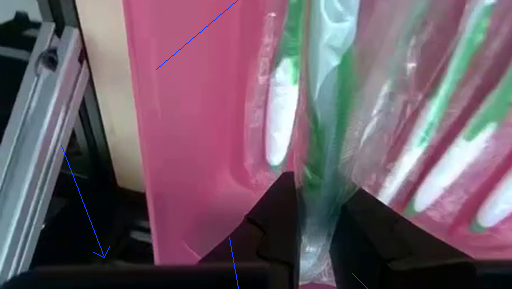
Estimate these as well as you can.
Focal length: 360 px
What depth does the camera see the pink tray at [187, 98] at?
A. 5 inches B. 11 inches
A

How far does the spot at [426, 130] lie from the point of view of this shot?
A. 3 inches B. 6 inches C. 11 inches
B

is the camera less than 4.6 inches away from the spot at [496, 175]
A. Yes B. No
B

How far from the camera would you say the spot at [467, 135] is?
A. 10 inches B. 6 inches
B

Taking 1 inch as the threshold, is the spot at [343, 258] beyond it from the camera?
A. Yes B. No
A

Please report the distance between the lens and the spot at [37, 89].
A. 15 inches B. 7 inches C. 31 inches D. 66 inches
B

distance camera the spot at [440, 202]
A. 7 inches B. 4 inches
A

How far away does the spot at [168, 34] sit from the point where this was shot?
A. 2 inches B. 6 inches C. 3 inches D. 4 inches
D

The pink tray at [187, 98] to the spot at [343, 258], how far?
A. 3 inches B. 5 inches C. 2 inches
A

